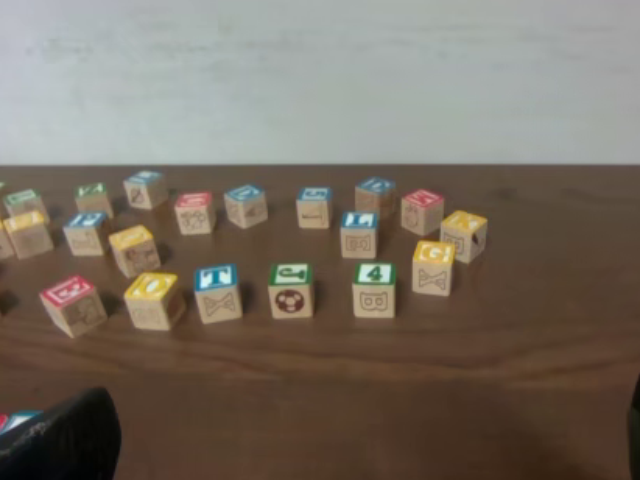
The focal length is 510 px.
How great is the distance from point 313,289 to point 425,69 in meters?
0.298

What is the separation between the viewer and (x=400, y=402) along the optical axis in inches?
11.98

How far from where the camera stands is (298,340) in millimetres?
360

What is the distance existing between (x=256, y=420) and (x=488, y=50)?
0.447 meters

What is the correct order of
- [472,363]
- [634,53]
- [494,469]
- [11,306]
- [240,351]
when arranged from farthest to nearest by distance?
[634,53] > [11,306] > [240,351] > [472,363] > [494,469]

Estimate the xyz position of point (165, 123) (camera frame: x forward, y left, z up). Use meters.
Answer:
(0.637, 0.187, 0.142)

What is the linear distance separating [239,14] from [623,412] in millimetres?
517

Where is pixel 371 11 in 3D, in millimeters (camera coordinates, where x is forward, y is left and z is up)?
(536, -56, 243)

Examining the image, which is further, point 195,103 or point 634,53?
point 195,103

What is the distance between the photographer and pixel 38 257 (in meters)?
0.486

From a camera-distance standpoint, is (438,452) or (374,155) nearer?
(438,452)

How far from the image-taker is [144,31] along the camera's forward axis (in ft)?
1.917

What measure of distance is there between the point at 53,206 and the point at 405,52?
0.422 m

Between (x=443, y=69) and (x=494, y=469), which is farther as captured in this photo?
(x=443, y=69)

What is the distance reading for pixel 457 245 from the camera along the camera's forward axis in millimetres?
422

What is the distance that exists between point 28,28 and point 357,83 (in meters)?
0.381

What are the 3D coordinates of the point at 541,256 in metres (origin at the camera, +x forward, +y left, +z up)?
(0.425, -0.193, -0.014)

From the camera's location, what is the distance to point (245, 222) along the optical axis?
1.639ft

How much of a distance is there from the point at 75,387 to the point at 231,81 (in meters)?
0.384

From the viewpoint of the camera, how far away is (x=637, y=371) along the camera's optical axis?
0.305 m

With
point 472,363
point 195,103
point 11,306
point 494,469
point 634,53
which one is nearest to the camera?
point 494,469

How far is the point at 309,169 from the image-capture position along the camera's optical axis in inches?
24.46

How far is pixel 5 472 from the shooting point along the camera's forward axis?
7.0 cm
